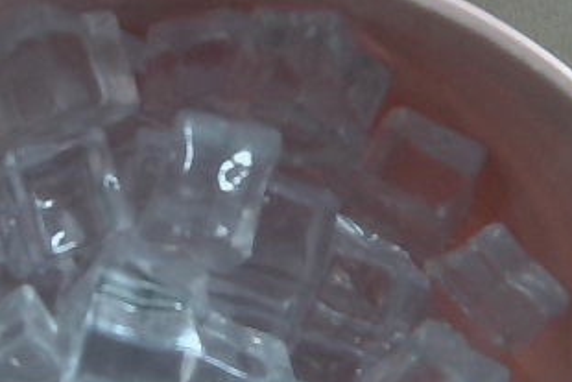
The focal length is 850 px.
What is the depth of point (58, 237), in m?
0.169
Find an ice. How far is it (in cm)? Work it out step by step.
Location: (506, 292)
Edge pixels: (466, 243), (538, 331)
Span in the image = sqrt((538 - 466)^2 + (331 - 243)^2) = 114 px
Actual span: about 2.3 cm
Distance = focal length * actual span / span in the image = 850 * 2.3 / 114 = 17.1 cm
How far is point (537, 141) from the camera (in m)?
0.152
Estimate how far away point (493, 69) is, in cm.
13.5
